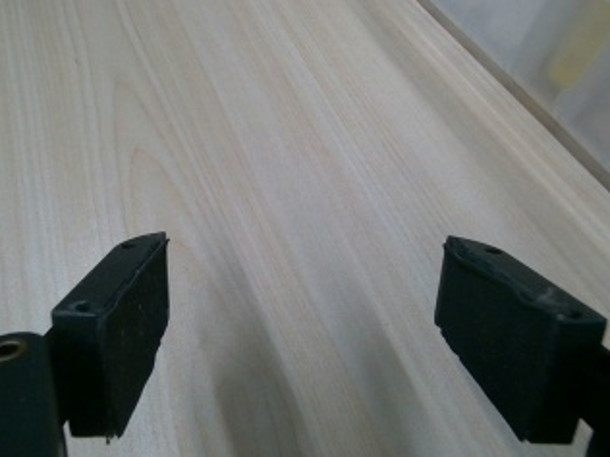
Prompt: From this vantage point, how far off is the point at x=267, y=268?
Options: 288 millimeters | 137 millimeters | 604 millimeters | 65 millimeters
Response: 137 millimeters

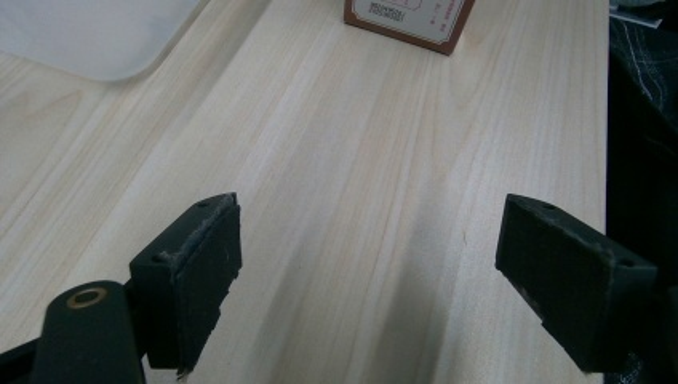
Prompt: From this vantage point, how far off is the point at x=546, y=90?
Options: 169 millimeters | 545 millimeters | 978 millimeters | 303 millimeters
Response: 169 millimeters

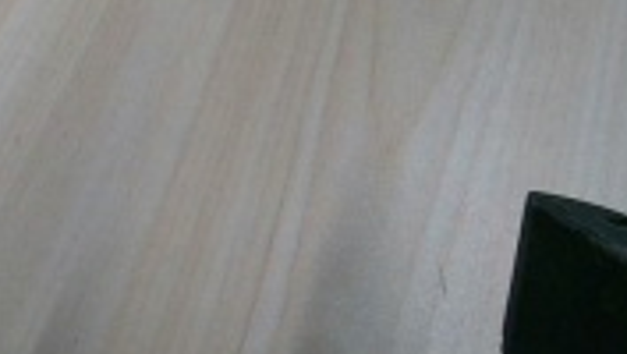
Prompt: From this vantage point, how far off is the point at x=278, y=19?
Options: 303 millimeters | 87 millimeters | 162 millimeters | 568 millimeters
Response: 162 millimeters

